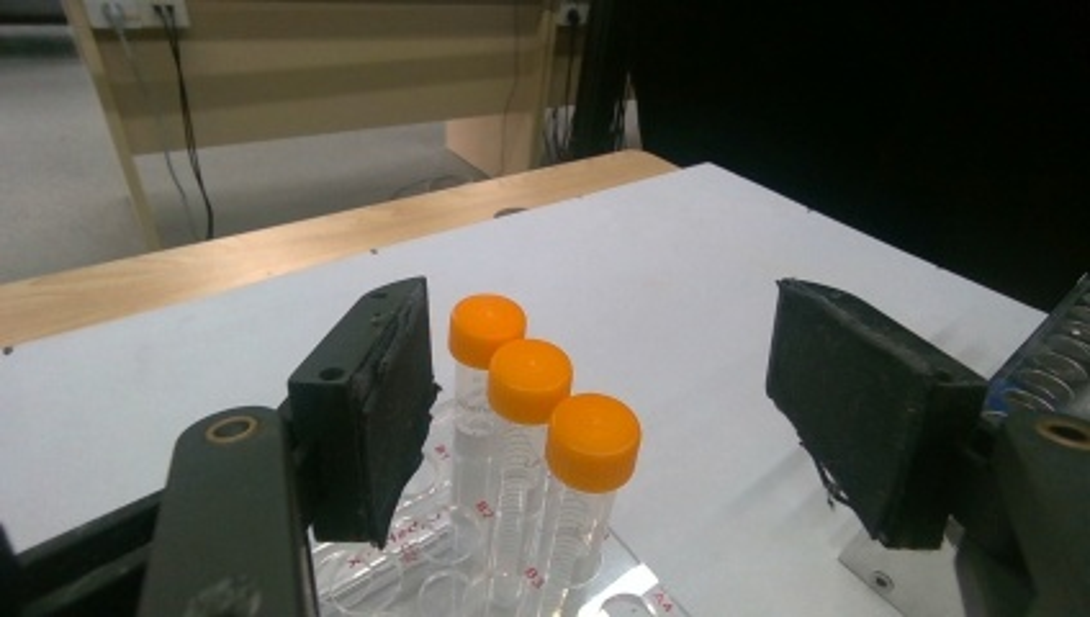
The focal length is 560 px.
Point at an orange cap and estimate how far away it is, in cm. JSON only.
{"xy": [592, 443], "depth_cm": 12.0}
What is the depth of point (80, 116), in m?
2.299
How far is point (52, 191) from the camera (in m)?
1.792
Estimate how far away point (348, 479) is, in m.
0.071
